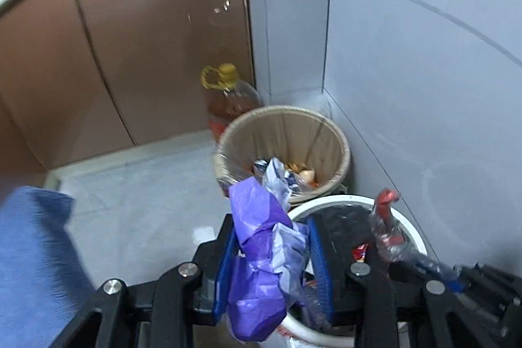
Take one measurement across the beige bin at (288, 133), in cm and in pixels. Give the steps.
Actual size ≈ 27.1 cm
Edge pixels: (221, 137), (348, 169)
Size in pixels = √((348 - 221)² + (169 - 137)²) = 131 px
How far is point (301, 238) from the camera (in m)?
0.104
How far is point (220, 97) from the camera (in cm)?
67.3
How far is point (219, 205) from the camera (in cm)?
75.4
